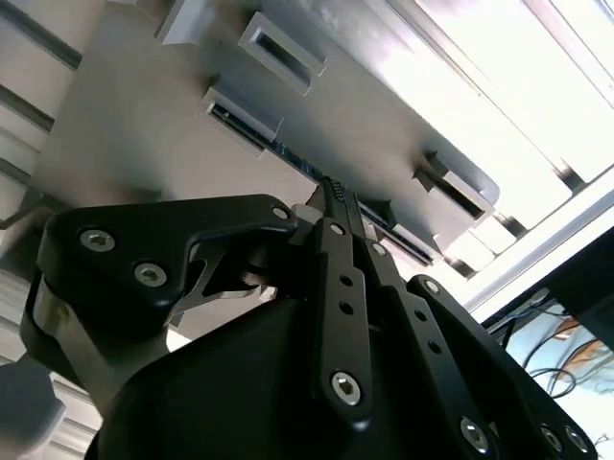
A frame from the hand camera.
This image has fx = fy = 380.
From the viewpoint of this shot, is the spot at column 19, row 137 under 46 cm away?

yes

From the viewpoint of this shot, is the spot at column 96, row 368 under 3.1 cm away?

no

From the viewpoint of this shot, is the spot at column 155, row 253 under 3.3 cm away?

no

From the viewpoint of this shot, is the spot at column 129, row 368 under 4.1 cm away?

no

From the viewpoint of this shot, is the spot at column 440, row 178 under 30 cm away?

yes

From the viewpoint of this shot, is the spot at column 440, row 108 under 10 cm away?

no

